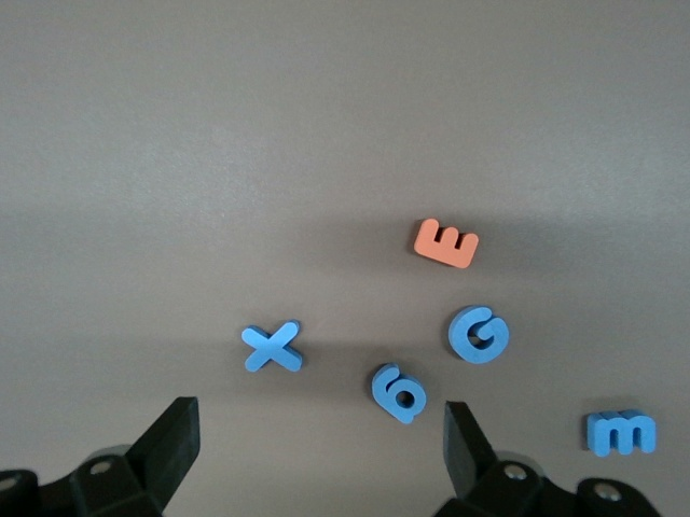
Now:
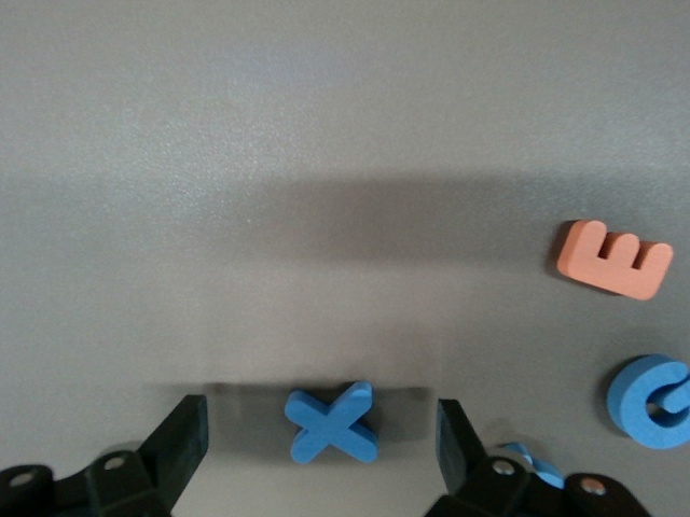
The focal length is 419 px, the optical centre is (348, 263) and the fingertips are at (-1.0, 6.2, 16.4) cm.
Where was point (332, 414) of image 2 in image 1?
[272, 338]
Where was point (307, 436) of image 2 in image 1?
[255, 353]
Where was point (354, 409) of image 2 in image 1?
[286, 335]
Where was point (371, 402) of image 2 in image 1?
[297, 331]
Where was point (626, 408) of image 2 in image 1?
[455, 338]
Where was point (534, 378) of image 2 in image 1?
[402, 320]
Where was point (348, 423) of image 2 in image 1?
[282, 344]
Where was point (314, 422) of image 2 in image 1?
[260, 343]
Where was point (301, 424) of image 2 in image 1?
[251, 345]
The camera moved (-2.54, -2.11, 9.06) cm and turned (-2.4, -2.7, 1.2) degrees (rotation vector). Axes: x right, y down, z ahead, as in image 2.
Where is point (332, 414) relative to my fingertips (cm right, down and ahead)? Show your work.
Same point in image 1: (272, 338)
Lens distortion: small
With the camera's turn undone = (272, 338) rotated by (2.4, 2.7, -1.2) degrees = (294, 321)
Shift in y = 321 - 414 = -93 px
Pixels from centre = 321 - 263 = 58 px
Depth = (focal length * move down - pixels from centre * move ahead) / shift = (419 * (-2.11) - 58 * 9.06) / (-93) = (-884.09 - 525.48) / (-93) = -1409.57 / (-93) = 15.2 cm
Right of the camera = (x - centre x) * depth / focal length = (332 - 348) * 15.2 / 419 = -0.6 cm
Down from the camera = (y - centre y) * depth / focal length = (414 - 263) * 15.2 / 419 = 5.5 cm
Offset = (right, down, depth) - fingertips = (-0.6, 5.5, 15.2) - (-1.0, 6.2, 16.4) = (0.4, -0.7, -1.2) cm
Would the fingertips close on that exact spot? yes
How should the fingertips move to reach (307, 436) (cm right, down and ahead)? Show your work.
Same point in image 1: (255, 353)
Lens distortion: small
With the camera's turn undone = (255, 353) rotated by (2.4, 2.7, -1.2) degrees = (278, 336)
Shift in y = 336 - 436 = -100 px
Pixels from centre = 336 - 263 = 73 px
Depth = (focal length * move down - pixels from centre * move ahead) / shift = (419 * (-2.11) - 73 * 9.06) / (-100) = (-884.09 - 661.38) / (-100) = -1545.47 / (-100) = 15.5 cm
Right of the camera = (x - centre x) * depth / focal length = (307 - 348) * 15.5 / 419 = -1.5 cm
Down from the camera = (y - centre y) * depth / focal length = (436 - 263) * 15.5 / 419 = 6.4 cm
Offset = (right, down, depth) - fingertips = (-1.5, 6.4, 15.5) - (-1.0, 6.2, 16.4) = (-0.5, 0.2, -0.9) cm
Would the fingertips close on that exact spot? yes
